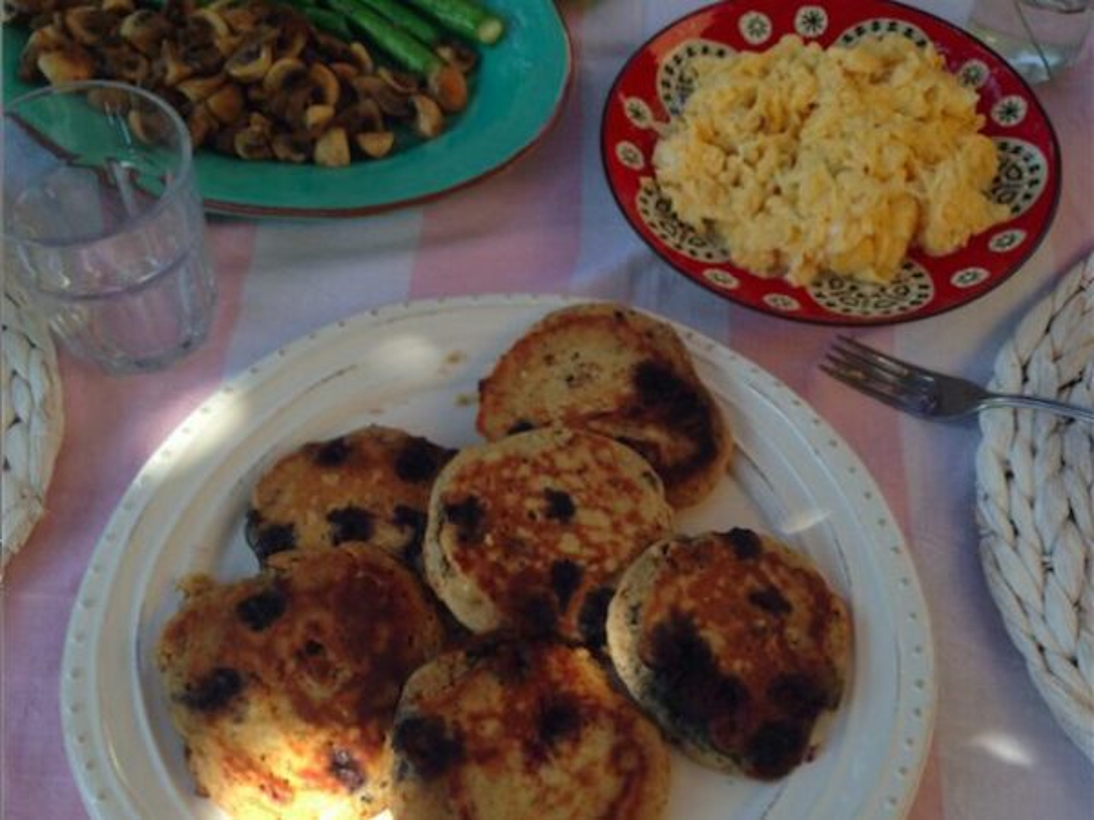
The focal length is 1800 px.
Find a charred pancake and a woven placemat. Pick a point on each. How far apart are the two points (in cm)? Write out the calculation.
Charred pancake: at (613, 392), depth ≈ 71.3 cm
Woven placemat: at (1045, 502), depth ≈ 70.2 cm
Difference in the image plane ≈ 17.3 cm
Depth difference = 71.3 − 70.2 = 1.1 cm
Straight-line distance = √(difference in the image plane² + depth difference²) = √(17.3² + 1.1²) = 17.3 cm
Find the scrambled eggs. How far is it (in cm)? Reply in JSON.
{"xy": [828, 159], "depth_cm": 79.5}
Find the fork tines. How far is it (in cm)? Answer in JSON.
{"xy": [877, 374], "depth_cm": 76.8}
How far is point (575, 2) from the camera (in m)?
0.933
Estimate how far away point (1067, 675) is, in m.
0.660
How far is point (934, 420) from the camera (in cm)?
75.7
